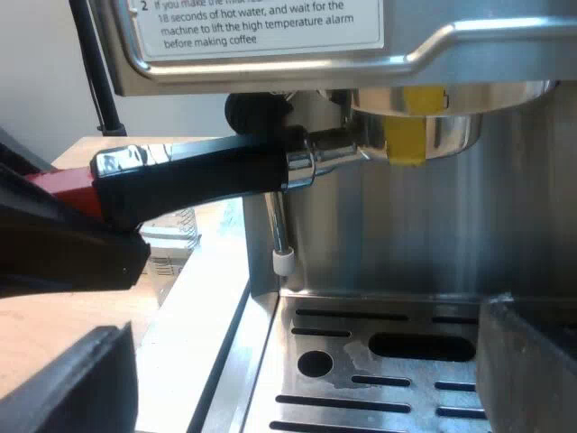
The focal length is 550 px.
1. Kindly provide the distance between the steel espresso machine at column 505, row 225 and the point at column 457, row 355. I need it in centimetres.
7.5 cm
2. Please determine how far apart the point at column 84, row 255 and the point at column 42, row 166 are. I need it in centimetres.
4.4 cm
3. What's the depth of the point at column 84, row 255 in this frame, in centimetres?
20.1 cm
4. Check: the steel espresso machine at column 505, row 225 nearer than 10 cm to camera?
no
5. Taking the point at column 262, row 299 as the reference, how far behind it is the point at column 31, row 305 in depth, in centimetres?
10.5 cm
